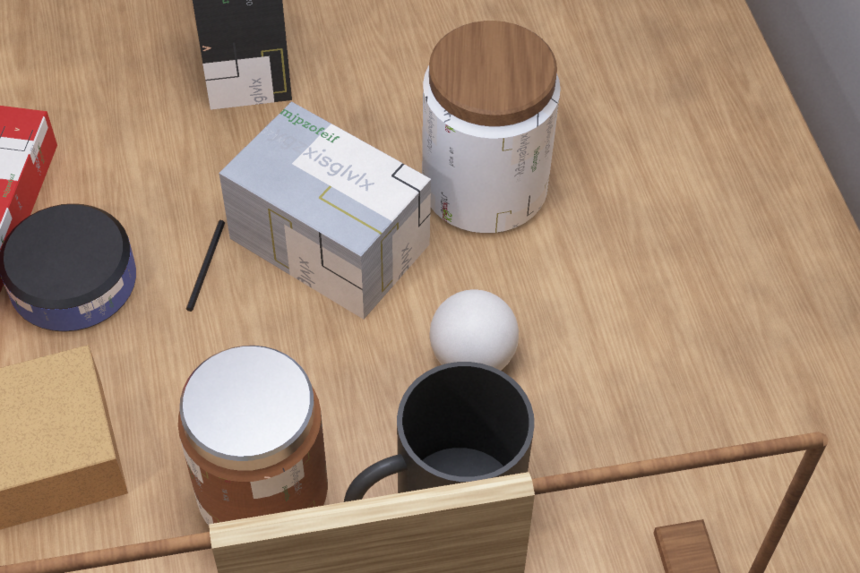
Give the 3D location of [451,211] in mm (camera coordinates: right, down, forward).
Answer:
(14, -51, 994)

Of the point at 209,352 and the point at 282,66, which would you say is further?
the point at 282,66

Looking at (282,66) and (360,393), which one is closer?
(360,393)

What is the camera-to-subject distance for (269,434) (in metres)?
0.792

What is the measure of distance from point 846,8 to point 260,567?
73.1 centimetres

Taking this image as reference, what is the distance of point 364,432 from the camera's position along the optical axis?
0.919 meters

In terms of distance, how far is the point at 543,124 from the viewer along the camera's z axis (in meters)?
0.930

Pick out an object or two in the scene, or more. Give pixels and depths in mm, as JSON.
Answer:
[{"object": "box", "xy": [327, 209], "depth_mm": 927}]

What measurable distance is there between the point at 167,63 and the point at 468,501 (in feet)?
1.953

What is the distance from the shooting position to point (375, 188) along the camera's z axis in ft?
3.075

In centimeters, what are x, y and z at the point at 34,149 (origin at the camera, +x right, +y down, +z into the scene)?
(-27.2, -9.4, 100.3)

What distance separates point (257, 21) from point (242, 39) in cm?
2.0

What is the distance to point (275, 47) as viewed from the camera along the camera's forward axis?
1.028 meters

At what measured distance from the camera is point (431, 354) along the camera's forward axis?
95.2cm

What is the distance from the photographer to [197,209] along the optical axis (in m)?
1.018

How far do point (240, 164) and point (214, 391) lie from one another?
0.645 feet

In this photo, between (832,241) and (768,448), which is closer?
(768,448)

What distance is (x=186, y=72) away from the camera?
1.091 m
